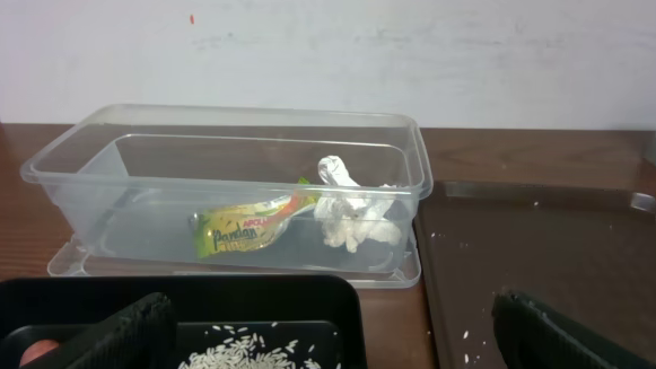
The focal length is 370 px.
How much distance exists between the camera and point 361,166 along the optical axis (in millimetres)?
394

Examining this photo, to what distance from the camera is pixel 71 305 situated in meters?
0.274

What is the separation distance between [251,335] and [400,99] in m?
0.434

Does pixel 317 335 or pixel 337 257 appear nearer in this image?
pixel 317 335

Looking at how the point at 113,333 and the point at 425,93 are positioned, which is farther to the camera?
the point at 425,93

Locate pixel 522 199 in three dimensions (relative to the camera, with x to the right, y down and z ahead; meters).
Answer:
(0.229, 0.017, 0.428)

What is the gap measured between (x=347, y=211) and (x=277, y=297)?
0.083 meters

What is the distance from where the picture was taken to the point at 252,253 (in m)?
0.321

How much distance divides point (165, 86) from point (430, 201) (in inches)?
17.29

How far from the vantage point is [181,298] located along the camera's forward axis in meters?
0.274

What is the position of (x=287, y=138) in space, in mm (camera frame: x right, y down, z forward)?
(-42, -48, 383)

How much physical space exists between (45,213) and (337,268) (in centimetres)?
33.2

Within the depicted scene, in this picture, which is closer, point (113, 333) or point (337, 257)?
point (113, 333)

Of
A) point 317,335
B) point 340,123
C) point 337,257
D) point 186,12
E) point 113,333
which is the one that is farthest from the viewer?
point 186,12

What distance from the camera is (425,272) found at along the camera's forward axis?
324 mm

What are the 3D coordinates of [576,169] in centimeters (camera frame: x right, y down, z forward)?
(34.0, -2.0, 49.3)

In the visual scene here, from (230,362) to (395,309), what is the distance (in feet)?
0.431

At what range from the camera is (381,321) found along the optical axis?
0.289 m

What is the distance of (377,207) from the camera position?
0.895 ft

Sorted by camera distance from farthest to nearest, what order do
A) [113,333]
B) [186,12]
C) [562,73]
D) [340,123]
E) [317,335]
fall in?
1. [562,73]
2. [186,12]
3. [340,123]
4. [317,335]
5. [113,333]

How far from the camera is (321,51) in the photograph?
21.48 inches

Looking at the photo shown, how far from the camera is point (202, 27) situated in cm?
52.9

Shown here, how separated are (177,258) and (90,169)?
0.409 ft
